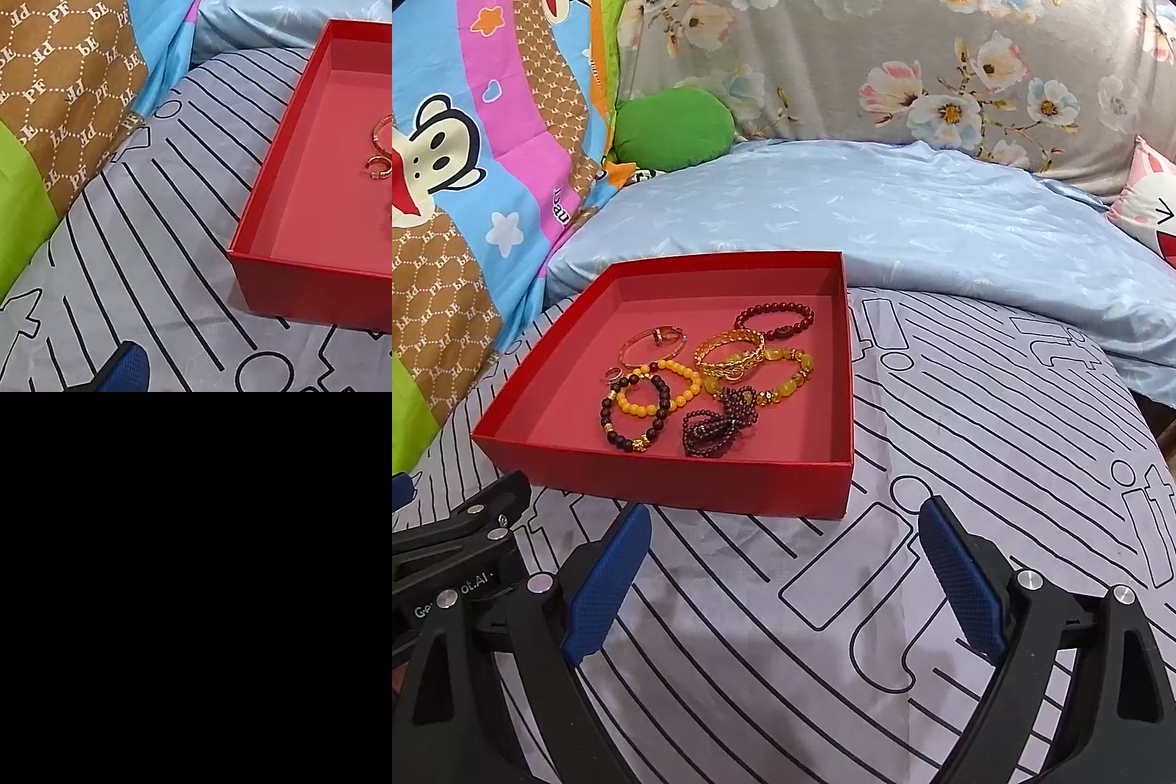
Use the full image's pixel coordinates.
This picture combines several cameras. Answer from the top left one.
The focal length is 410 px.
Is it the surface at 296,285 or the surface at 4,66 that's farther from the camera? the surface at 4,66
Say how far the surface at 283,359 is from the surface at 296,285. 0.041 meters
The surface at 177,2 — depth? 0.389 meters
What distance is the surface at 283,359 from the camera at? 0.173 meters
Along the viewing direction, how far away is the surface at 66,212? 0.294 meters
